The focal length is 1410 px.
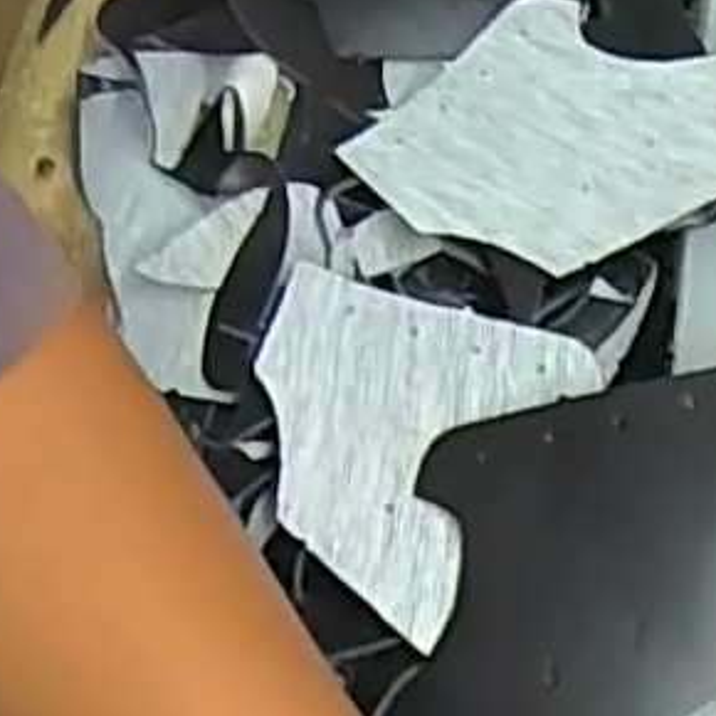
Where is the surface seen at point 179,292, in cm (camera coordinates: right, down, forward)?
(-5.8, -2.1, 45.9)

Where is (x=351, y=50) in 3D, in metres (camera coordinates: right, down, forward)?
(-0.002, -0.111, 0.503)

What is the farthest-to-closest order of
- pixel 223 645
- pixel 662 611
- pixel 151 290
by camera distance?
pixel 151 290 → pixel 662 611 → pixel 223 645

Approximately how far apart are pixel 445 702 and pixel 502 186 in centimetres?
16.7

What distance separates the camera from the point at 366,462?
0.43 m

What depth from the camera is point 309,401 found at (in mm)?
433

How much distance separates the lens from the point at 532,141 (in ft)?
1.56

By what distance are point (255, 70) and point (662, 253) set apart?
15.4cm

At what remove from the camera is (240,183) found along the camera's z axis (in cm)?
47.0

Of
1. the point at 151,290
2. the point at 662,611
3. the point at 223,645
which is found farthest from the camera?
the point at 151,290

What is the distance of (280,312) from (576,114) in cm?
12.4

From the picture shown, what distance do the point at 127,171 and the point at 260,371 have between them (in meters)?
0.09

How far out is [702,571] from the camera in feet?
1.31

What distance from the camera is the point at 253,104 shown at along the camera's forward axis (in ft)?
1.63

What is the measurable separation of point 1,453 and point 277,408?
0.11 meters

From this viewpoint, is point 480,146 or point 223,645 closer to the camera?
point 223,645

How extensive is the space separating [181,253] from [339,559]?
11.3 centimetres

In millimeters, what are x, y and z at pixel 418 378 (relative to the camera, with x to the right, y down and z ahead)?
(19, 6, 438)

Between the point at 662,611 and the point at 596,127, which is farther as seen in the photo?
the point at 596,127

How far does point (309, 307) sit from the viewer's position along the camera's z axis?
444mm

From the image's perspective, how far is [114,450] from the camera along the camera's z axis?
339mm

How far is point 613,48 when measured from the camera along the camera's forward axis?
479 mm

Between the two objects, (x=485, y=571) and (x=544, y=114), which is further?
(x=544, y=114)
